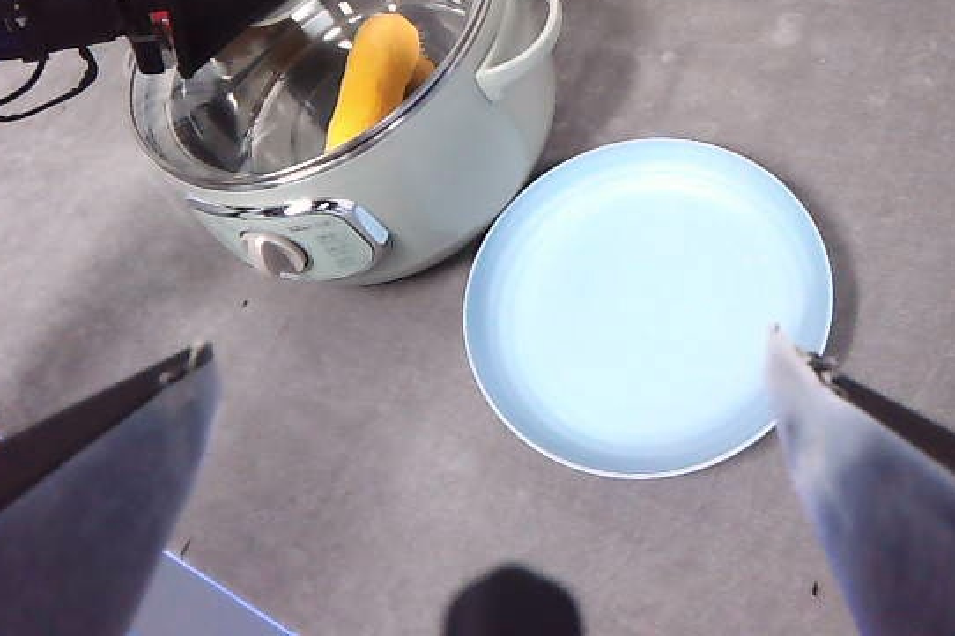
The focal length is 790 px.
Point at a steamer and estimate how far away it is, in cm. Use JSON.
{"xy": [400, 168], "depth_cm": 41.9}
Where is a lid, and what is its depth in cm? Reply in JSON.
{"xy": [319, 22], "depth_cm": 54.9}
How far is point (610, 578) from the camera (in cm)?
38.5
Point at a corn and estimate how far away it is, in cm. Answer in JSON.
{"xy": [372, 81], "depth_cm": 50.0}
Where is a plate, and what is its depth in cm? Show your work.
Location: (645, 302)
Edge pixels: (543, 453), (750, 159)
Size in pixels = sqrt((750 - 543)^2 + (453 - 159)^2) = 360 px
Real size ≈ 19.7 cm
Depth = focal length * real size / size in pixels = 790 * 19.7 / 360 = 43.2 cm
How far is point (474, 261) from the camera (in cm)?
47.4
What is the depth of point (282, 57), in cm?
55.0
